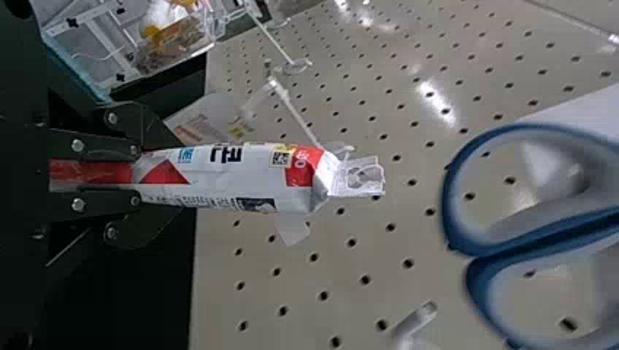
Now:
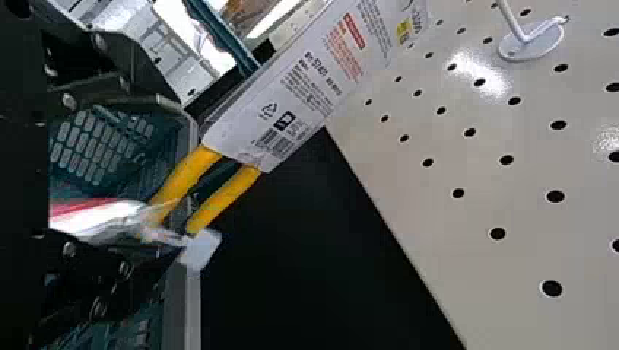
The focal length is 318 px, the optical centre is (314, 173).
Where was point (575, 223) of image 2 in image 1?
[274, 291]
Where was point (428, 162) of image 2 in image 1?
[237, 222]
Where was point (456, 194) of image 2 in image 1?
[239, 251]
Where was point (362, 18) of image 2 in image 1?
[194, 126]
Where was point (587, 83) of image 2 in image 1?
[333, 202]
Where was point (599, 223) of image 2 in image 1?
[282, 295]
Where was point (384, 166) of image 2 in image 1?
[214, 215]
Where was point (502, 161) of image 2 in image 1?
[272, 237]
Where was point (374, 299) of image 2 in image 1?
[163, 308]
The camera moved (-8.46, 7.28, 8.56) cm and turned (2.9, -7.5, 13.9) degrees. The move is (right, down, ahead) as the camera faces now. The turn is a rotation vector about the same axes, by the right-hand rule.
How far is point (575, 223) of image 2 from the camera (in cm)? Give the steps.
In image 1: (274, 291)
Lens distortion: small
With the camera's turn undone = (274, 291) rotated by (-2.9, 7.5, -13.9) degrees = (347, 311)
Shift in x = 347 − 575 = -228 px
Pixels from centre = 347 − 314 = 33 px
Depth = (focal length × move right − pixels from centre × move ahead) / shift = (318 × (-8.46) − 33 × 8.56) / (-228) = (-2690.28 − 282.48) / (-228) = -2972.76 / (-228) = 13.0 cm
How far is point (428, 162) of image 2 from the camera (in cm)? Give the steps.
In image 1: (237, 222)
Lens distortion: small
With the camera's turn undone = (237, 222) rotated by (-2.9, 7.5, -13.9) degrees = (295, 249)
Shift in x = 295 − 428 = -133 px
Pixels from centre = 295 − 314 = -19 px
Depth = (focal length × move right − pixels from centre × move ahead) / shift = (318 × (-8.46) − (-19) × 8.56) / (-133) = (-2690.28 − (-162.64)) / (-133) = -2527.64 / (-133) = 19.0 cm
